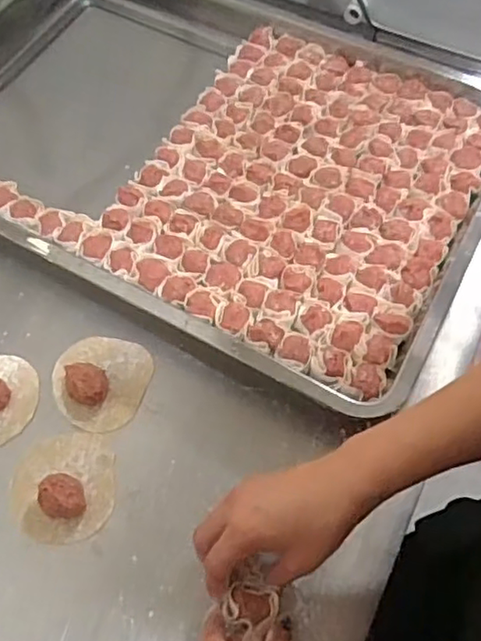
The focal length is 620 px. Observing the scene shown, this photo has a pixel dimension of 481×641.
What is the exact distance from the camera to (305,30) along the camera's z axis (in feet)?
2.225

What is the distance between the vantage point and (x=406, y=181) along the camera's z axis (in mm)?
590

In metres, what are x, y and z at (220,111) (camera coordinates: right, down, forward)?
(-0.021, -0.219, 0.638)

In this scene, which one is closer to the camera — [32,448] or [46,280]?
[32,448]

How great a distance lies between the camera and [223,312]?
531mm

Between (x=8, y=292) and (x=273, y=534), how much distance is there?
34.1 cm

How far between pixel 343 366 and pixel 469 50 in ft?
1.665

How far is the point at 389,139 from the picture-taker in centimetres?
61.4

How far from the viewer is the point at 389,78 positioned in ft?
2.117

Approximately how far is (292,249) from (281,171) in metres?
0.090

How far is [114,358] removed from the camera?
544 mm

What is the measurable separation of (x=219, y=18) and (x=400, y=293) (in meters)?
0.410

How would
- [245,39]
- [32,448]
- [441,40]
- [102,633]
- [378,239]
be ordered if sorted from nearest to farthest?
[102,633] < [32,448] < [378,239] < [245,39] < [441,40]

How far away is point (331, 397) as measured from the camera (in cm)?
47.7

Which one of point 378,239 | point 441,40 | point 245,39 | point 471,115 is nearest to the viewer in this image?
point 378,239

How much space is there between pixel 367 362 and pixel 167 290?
0.598ft

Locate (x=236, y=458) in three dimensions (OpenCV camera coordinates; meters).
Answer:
(-0.003, 0.111, 0.508)

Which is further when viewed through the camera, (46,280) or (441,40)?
(441,40)

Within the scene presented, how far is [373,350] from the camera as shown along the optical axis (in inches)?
19.91

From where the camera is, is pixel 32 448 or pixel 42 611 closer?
pixel 42 611

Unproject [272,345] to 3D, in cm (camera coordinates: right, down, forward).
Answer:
(2.7, 2.0, 51.6)

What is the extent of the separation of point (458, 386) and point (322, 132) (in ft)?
1.098

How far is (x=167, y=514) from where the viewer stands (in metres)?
0.486
